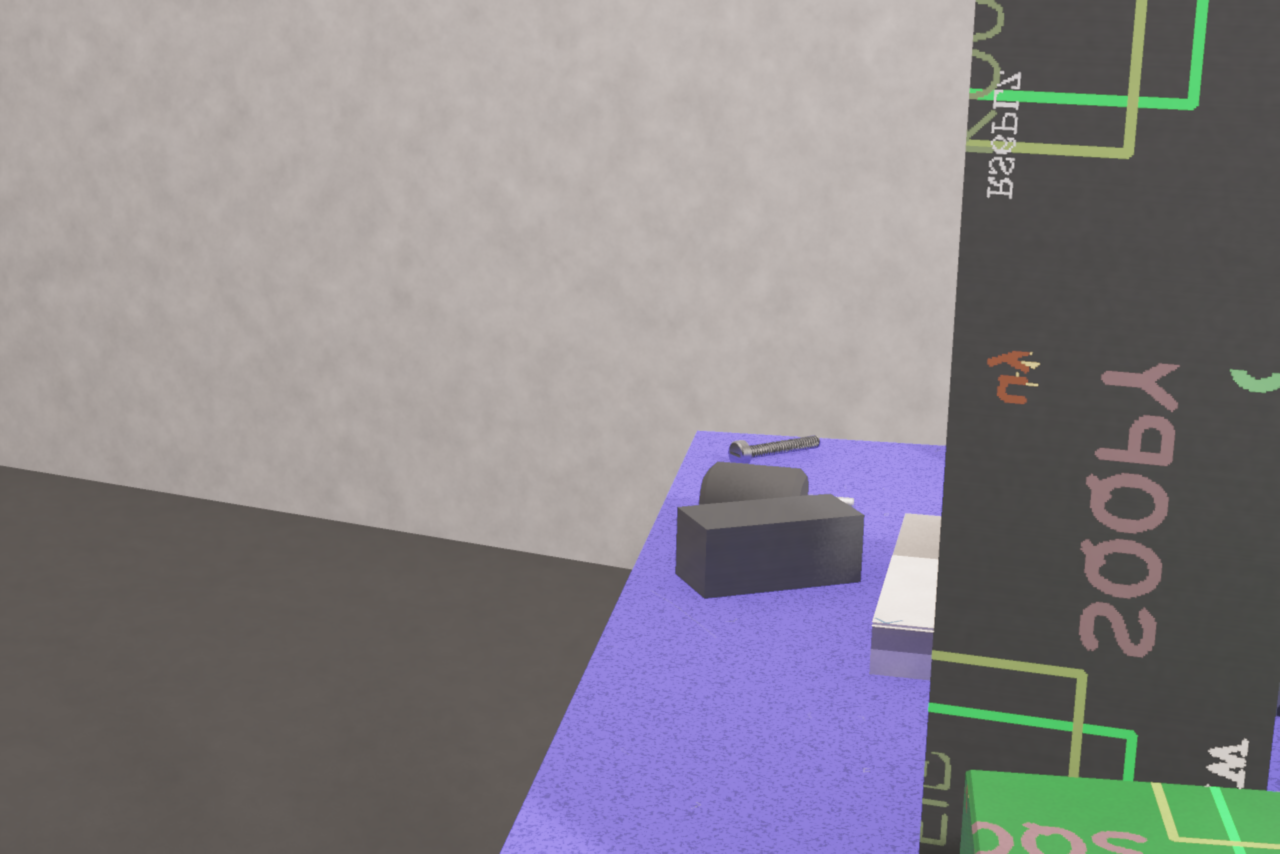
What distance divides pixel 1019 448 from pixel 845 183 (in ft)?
9.264

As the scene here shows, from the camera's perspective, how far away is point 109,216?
375.3cm

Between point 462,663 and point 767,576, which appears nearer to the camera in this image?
point 767,576

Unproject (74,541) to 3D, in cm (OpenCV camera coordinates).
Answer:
(-103.5, 21.0, 354.1)

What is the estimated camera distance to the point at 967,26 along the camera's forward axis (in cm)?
301.0

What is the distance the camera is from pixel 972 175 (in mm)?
353

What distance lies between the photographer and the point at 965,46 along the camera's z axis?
301.8 cm

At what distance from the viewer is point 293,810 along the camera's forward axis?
250.5 cm

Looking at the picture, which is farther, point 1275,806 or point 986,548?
point 986,548

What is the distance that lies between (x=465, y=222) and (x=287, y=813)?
1288 millimetres

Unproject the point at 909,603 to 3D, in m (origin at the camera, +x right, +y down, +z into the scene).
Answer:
(0.086, 0.056, 0.616)

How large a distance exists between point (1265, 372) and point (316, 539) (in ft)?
10.907

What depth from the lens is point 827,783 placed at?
1.722ft

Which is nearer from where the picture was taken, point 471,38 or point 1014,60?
point 1014,60

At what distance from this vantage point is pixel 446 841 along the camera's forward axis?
243.2 centimetres

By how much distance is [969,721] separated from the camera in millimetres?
378

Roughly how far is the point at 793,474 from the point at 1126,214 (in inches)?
15.01
